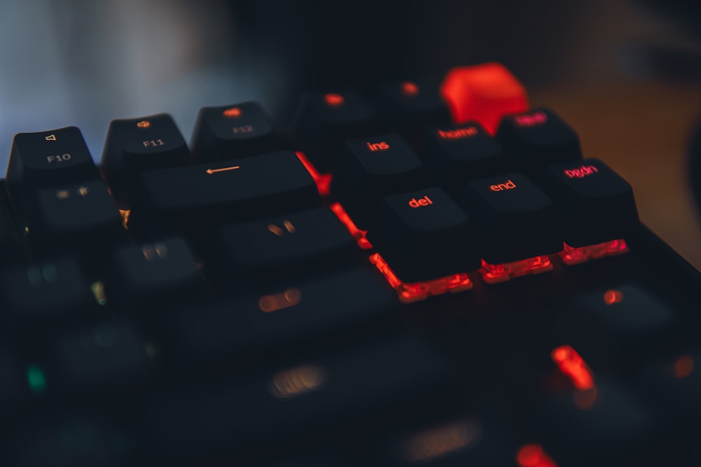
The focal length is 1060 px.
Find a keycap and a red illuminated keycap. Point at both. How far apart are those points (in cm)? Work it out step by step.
Keycap: pixel (280, 318), depth ≈ 17.3 cm
Red illuminated keycap: pixel (423, 235), depth ≈ 18.8 cm
Offset across the image ≈ 2.8 cm
Depth offset = 18.8 − 17.3 = 1.5 cm
Total distance = √(offset across the image² + depth offset²) = √(2.8² + 1.5²) = 3.2 cm
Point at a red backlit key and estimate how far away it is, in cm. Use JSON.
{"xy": [221, 194], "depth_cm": 19.4}
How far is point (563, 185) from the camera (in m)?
0.203
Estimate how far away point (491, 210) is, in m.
0.195
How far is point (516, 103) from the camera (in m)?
0.245
